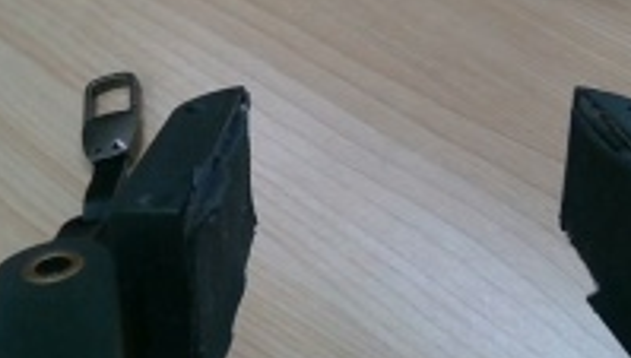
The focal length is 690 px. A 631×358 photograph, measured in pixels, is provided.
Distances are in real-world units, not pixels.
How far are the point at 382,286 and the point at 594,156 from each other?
0.458 feet

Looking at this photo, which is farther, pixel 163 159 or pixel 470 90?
pixel 470 90

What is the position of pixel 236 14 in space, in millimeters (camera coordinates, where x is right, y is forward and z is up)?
(-33, 286, 69)

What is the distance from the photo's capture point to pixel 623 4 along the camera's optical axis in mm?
260

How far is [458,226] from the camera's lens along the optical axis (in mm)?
227

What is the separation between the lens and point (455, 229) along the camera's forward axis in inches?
8.92

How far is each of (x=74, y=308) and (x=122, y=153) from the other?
0.192m

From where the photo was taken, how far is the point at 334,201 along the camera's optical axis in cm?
23.8

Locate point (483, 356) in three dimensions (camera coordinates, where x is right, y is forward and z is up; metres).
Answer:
(0.050, 0.207, -0.052)

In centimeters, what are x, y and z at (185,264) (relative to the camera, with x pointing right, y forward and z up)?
(-1.3, 7.3, -0.9)

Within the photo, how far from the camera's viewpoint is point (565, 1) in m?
0.265

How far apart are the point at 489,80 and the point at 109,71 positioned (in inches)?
5.97

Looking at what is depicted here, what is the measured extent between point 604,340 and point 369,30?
14.2 cm

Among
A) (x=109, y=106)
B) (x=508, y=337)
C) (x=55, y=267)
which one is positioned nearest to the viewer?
(x=55, y=267)

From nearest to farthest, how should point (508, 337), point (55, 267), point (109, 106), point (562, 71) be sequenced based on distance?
1. point (55, 267)
2. point (508, 337)
3. point (562, 71)
4. point (109, 106)

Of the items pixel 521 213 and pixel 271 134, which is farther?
pixel 271 134

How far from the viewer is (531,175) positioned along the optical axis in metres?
0.231

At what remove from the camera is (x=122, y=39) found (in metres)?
0.289

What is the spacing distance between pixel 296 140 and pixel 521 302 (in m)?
0.095

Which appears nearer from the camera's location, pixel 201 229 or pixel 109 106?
pixel 201 229

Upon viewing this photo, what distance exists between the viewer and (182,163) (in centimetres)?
8.2

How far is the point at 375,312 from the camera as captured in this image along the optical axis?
0.714 feet

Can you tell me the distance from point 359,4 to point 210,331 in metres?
0.221
